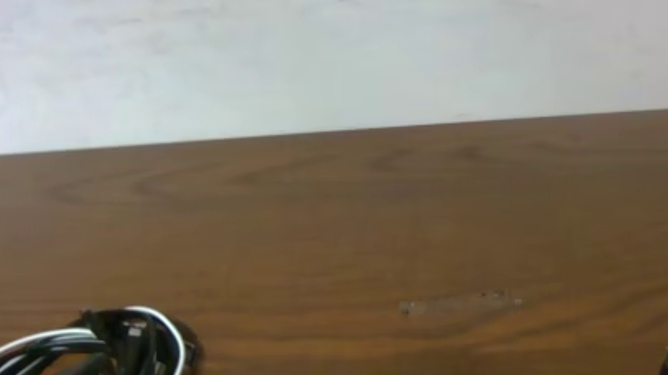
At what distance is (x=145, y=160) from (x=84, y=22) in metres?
0.15

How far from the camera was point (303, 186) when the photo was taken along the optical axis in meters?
0.52

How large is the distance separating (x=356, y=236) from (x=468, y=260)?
0.09 meters

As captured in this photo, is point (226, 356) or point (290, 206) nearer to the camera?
point (226, 356)

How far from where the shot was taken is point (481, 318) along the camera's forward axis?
0.34 meters

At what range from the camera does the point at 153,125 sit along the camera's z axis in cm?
63.4

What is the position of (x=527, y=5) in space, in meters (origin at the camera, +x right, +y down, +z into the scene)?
(0.201, -0.188, 0.546)

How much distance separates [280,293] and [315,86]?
28.9 centimetres

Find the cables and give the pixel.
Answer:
(145, 351)

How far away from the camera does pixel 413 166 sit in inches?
20.81

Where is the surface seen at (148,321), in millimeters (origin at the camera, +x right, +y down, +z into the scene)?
(-114, 84, 338)

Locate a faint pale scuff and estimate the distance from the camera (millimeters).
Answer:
[463,303], 349 millimeters

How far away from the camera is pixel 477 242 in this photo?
0.41 meters

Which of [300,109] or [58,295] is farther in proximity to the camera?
[300,109]

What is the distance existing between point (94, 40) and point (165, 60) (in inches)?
2.92

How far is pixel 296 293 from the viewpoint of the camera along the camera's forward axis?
37.8 centimetres

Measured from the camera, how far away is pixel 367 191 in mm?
495

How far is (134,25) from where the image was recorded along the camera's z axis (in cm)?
58.3

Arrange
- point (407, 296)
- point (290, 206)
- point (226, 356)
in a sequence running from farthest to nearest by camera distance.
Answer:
point (290, 206) > point (407, 296) > point (226, 356)
